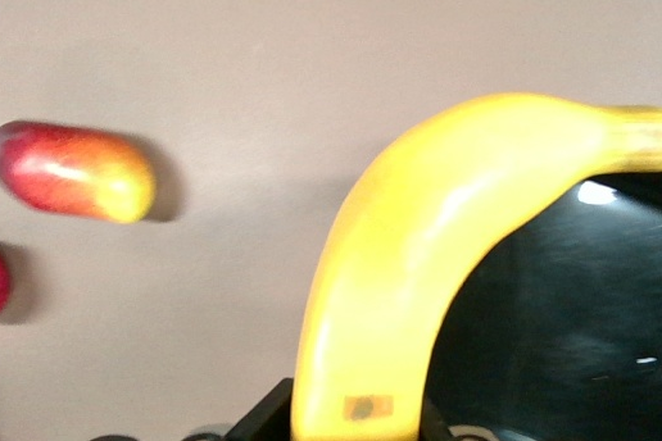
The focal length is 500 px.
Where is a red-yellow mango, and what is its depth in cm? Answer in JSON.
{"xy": [75, 172], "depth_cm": 32.8}
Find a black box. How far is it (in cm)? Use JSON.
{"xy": [634, 327], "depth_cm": 33.3}
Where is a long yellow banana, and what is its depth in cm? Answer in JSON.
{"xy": [402, 277], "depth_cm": 12.0}
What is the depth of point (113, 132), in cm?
37.7
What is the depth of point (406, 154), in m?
0.125
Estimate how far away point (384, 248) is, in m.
0.119
